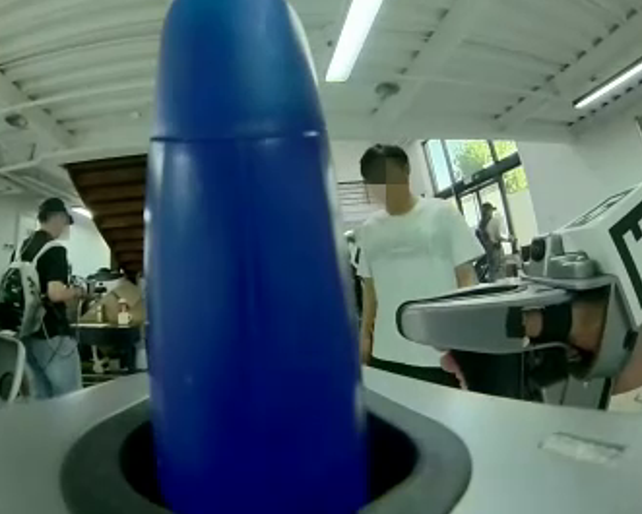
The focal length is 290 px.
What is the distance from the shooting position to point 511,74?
2708 mm

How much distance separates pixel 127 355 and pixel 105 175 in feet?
7.358

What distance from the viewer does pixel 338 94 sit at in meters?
2.731

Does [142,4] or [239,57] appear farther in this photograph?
[142,4]

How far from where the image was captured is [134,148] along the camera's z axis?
2.503 metres

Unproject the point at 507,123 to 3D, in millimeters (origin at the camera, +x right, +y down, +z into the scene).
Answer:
(2660, -1748, 3591)

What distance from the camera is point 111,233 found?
3.597 m

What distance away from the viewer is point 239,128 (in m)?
0.054

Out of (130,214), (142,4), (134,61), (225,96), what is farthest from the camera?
(130,214)

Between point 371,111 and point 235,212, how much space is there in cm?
361.3

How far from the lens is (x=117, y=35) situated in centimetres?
133.8

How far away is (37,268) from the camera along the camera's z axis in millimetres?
1209

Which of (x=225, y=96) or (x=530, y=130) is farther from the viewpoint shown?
(x=530, y=130)

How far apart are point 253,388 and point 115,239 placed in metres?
4.732

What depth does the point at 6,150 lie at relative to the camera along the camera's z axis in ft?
6.714

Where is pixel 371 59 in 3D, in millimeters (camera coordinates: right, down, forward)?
(505, -1713, 2245)

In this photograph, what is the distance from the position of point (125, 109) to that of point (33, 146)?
4.637ft
